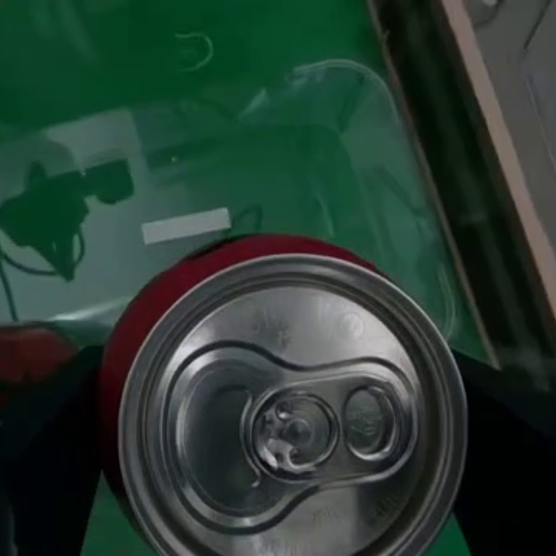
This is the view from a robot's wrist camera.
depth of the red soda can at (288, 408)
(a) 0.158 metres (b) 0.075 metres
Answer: b
